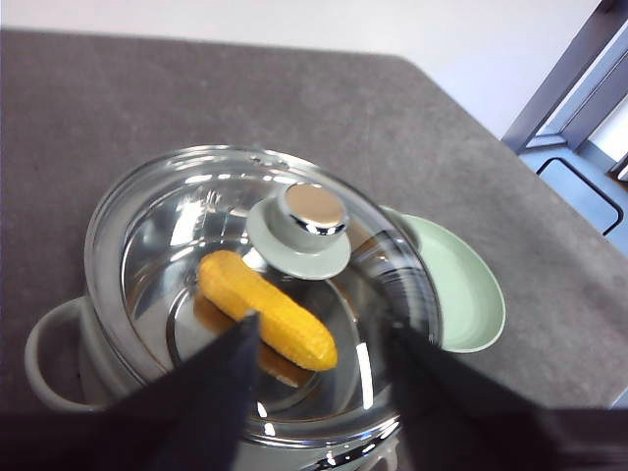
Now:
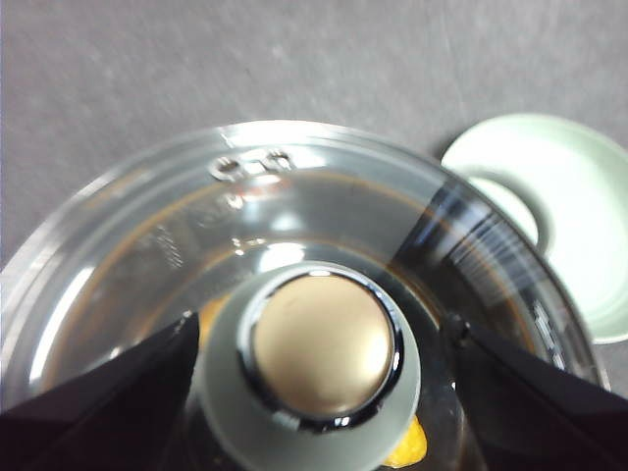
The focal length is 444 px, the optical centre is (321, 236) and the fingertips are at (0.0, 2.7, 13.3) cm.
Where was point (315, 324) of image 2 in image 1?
[313, 196]
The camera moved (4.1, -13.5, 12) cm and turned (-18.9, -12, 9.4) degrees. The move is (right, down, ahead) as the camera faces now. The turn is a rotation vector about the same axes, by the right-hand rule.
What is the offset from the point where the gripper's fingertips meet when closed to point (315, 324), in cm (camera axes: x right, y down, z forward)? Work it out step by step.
Same point in image 1: (313, 196)
Lens distortion: small
With the camera's turn undone = (313, 196) rotated by (18.9, 12, -9.4) degrees = (391, 30)
Shift in y = 30 - 324 = -294 px
Pixels from centre = 30 - 236 = -206 px
Depth = (focal length × move down - pixels from centre × move ahead) / shift = (444 × (-13.5) - (-206) × 12) / (-294) = (-5994 - (-2472)) / (-294) = -3522 / (-294) = 12.0 cm
Right of the camera = (x - centre x) × depth / focal length = (315 - 321) × 12.0 / 444 = -0.2 cm
Down from the camera = (y - centre y) × depth / focal length = (324 - 236) × 12.0 / 444 = 2.4 cm
From the fingertips = (right, down, depth) - fingertips = (-0.2, 2.4, 12.0) - (0.0, 2.7, 13.3) = (-0.2, -0.3, -1.3) cm
Between the fingers? yes
